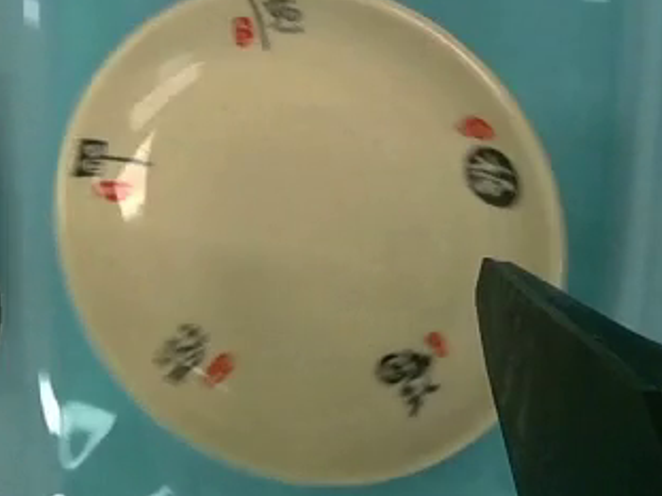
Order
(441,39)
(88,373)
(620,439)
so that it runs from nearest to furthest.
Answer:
1. (620,439)
2. (441,39)
3. (88,373)

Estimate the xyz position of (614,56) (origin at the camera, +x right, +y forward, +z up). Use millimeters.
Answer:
(74, 222, 50)

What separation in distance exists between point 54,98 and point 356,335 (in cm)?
13.2

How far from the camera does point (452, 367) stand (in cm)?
24.5

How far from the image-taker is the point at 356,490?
0.921 ft

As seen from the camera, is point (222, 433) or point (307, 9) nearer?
point (307, 9)

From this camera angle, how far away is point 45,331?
30.8cm

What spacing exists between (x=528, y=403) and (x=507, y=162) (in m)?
0.10

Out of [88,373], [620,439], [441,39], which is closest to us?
[620,439]

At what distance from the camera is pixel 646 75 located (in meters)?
0.22

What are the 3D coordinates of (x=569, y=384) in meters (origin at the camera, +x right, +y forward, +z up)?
(0.030, 0.109, -0.017)

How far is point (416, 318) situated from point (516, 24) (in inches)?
3.41

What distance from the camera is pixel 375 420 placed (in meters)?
0.25

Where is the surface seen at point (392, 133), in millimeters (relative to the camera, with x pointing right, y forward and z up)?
(17, 233, 32)

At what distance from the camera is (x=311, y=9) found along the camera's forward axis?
8.76 inches

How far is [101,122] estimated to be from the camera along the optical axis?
9.86 inches

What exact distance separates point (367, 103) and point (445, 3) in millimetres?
36

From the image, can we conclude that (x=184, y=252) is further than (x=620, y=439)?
Yes

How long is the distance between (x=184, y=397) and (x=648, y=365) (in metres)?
0.19

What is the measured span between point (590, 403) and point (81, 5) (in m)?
0.23

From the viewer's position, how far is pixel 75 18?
0.27 metres

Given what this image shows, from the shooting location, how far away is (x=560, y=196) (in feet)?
0.77
